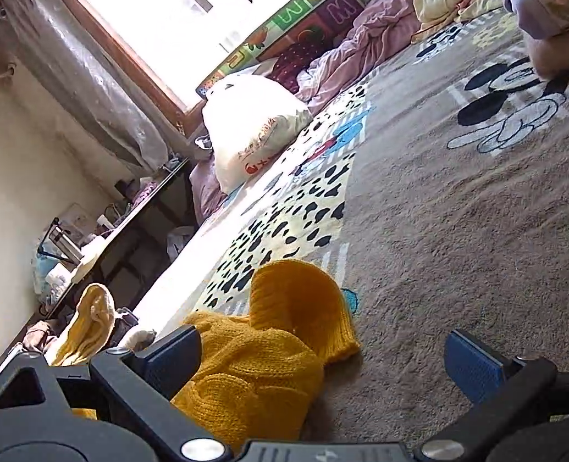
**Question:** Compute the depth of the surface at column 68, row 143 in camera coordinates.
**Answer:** 227.8 centimeters.

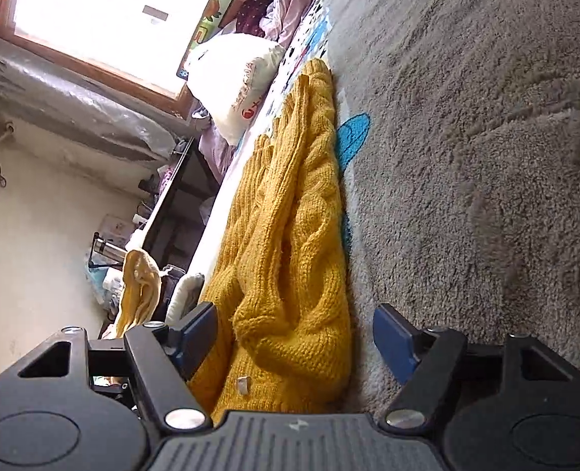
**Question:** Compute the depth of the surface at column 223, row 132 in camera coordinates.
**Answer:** 127.9 centimeters.

